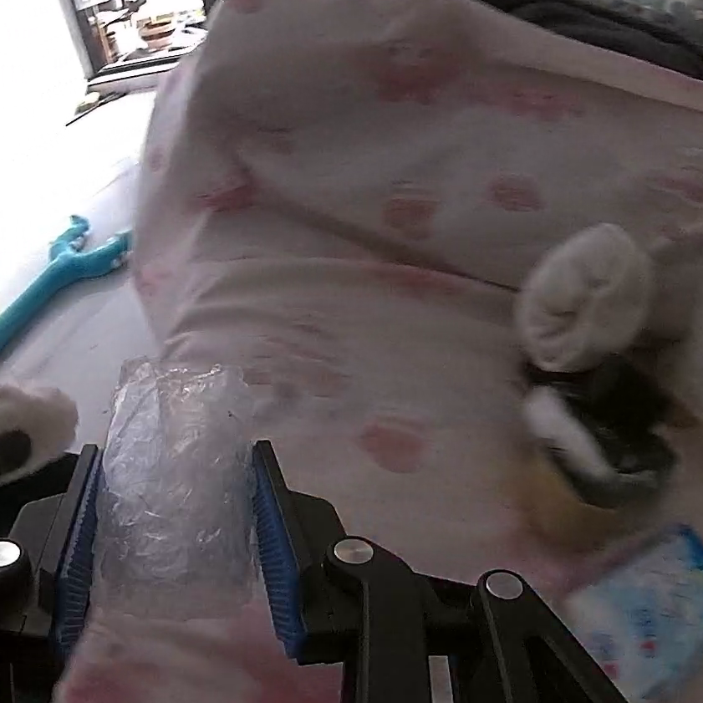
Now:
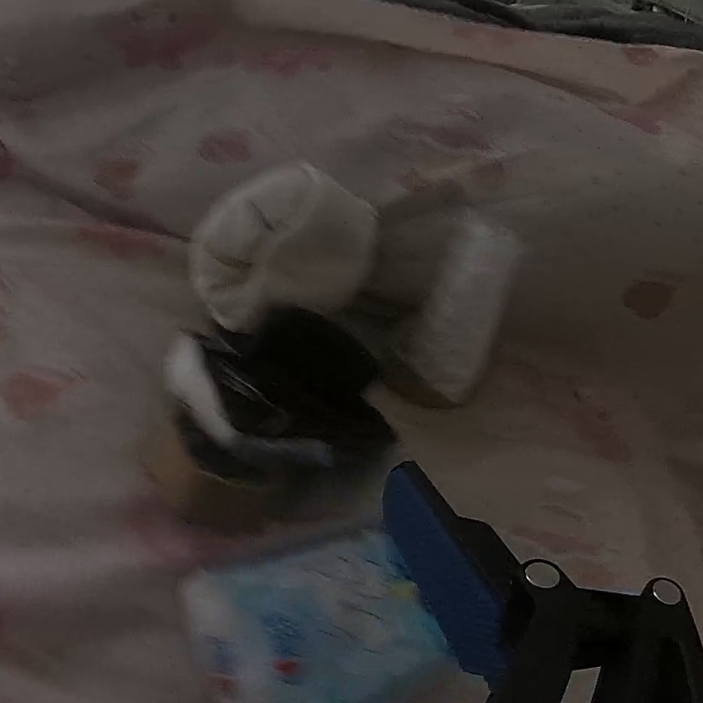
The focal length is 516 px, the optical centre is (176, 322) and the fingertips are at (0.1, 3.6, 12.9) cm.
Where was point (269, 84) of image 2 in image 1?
[535, 130]
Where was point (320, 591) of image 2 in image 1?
[658, 586]
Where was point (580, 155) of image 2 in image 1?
out of view
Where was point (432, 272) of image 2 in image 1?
[688, 314]
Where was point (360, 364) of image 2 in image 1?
[660, 400]
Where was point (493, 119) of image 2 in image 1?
out of view
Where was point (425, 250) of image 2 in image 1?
[678, 292]
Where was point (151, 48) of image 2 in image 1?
[404, 82]
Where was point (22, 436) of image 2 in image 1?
[401, 486]
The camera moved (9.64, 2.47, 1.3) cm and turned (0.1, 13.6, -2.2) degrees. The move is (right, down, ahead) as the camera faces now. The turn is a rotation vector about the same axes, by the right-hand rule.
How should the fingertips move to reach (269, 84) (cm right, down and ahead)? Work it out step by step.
In image 1: (535, 130)
Lens distortion: too large to triangulate
Depth by eye ≈ 24.4 cm
Right of the camera ≈ 4.8 cm
Down from the camera ≈ -12.3 cm
Offset = (right, down, depth) - fingertips = (4.8, -12.3, 24.4) - (0.1, 3.6, 12.9) = (4.7, -15.9, 11.5) cm
Is that point where the fingertips would close? no
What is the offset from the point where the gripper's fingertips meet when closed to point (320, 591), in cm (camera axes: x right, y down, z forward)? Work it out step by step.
In image 1: (658, 586)
Lens distortion: too large to triangulate
Depth by eye ≈ 12.1 cm
Right of the camera ≈ 3.9 cm
Down from the camera ≈ 7.2 cm
Offset = (right, down, depth) - fingertips = (3.9, 7.2, 12.1) - (0.1, 3.6, 12.9) = (3.8, 3.6, -0.8) cm
Is that point where the fingertips would close? no
